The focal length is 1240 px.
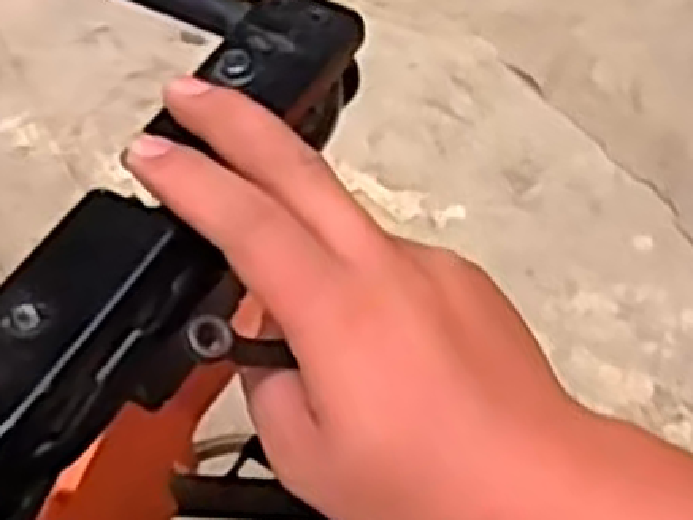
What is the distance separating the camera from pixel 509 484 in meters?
0.35

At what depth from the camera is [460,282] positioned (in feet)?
1.23

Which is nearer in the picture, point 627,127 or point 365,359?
point 365,359

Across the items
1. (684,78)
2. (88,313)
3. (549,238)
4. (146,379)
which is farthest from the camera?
(684,78)

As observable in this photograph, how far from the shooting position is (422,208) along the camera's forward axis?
4.075ft

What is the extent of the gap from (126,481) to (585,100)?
0.82 meters

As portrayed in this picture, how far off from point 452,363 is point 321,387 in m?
0.04

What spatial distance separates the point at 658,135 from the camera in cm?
130.5

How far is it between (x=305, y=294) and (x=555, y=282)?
33.59 inches

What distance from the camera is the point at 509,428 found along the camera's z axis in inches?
14.08

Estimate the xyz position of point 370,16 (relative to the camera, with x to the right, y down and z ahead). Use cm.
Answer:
(2.8, -28.5, 144.4)

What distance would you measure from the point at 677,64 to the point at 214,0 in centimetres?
101.2

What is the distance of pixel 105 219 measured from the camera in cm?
37.1

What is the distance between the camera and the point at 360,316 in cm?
35.4

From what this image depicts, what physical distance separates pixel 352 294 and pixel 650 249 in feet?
2.93

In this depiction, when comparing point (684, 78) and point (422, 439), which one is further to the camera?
point (684, 78)

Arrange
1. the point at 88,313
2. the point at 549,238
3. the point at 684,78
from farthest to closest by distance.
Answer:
1. the point at 684,78
2. the point at 549,238
3. the point at 88,313

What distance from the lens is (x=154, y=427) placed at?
27.13 inches

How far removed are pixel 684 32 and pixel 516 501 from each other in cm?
114.7

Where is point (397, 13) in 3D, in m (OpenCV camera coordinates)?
(0.060, -0.290, 1.450)

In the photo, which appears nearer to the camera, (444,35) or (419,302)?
(419,302)

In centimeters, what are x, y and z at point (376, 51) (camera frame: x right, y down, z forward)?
(3.4, -23.6, 139.8)

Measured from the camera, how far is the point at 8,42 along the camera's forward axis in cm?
148.6
